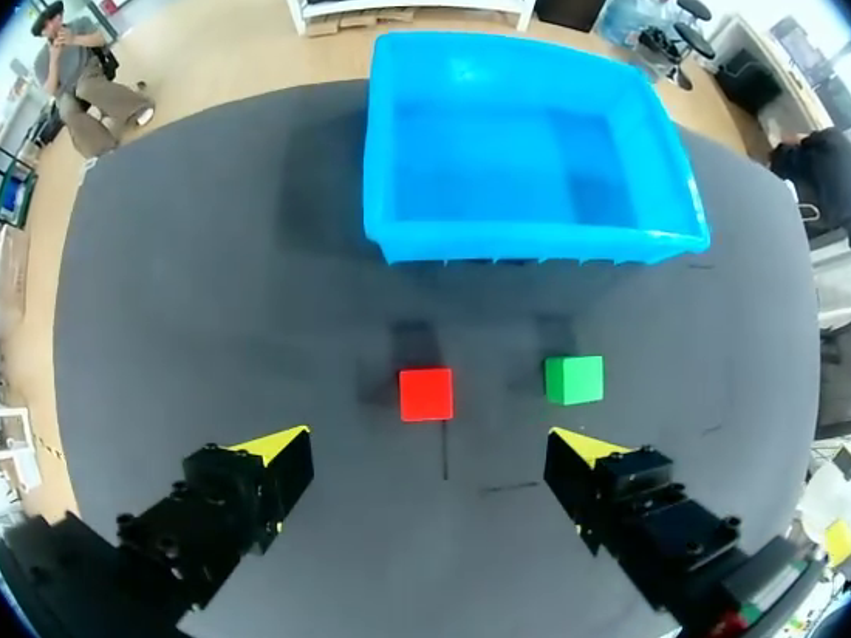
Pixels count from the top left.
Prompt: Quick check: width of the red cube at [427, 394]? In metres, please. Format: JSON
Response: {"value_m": 0.030}

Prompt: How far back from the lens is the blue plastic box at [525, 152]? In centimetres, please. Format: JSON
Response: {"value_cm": 23.1}

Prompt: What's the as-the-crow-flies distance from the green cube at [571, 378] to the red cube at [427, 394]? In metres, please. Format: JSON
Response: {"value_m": 0.089}

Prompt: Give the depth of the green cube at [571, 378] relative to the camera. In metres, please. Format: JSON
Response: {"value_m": 0.185}

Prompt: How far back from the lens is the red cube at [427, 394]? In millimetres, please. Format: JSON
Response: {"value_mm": 181}

